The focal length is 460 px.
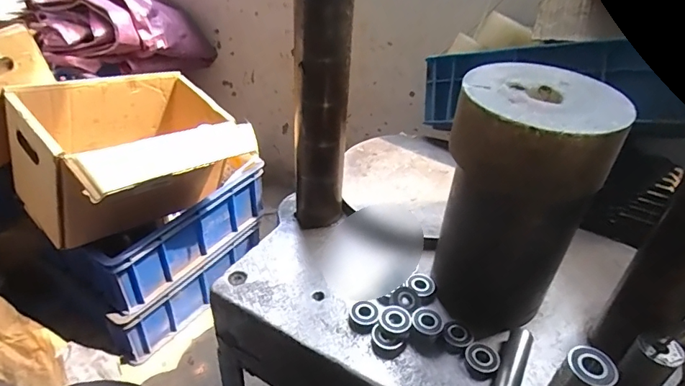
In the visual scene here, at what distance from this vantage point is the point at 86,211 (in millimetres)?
745

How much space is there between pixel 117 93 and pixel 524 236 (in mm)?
770

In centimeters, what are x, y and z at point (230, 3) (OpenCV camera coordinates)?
(-30.8, -52.3, 126.5)

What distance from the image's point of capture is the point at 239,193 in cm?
99.9

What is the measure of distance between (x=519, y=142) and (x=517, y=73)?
0.382 feet

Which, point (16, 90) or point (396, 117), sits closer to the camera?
point (16, 90)

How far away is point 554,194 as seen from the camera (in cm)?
40.3

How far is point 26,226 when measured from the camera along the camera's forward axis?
0.901 metres

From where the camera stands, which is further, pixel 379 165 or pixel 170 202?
pixel 170 202

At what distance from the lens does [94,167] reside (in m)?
0.690

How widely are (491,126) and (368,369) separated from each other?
27.1 cm

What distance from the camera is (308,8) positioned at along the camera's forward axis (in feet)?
1.560

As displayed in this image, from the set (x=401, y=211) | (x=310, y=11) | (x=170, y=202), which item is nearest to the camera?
(x=310, y=11)

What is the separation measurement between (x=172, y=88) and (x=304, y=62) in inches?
21.20

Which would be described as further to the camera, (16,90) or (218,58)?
(218,58)

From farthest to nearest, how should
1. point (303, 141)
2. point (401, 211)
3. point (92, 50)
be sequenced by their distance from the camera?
point (92, 50)
point (401, 211)
point (303, 141)

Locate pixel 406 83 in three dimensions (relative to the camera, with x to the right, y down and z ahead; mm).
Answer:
(159, -270, 1136)

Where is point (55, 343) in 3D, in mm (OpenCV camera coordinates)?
(-492, 257, 785)

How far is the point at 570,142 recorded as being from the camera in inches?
14.40

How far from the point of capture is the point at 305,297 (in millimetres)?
538

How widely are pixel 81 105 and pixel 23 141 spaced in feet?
0.450

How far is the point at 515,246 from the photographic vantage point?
1.470ft

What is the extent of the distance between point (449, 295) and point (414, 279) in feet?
0.153
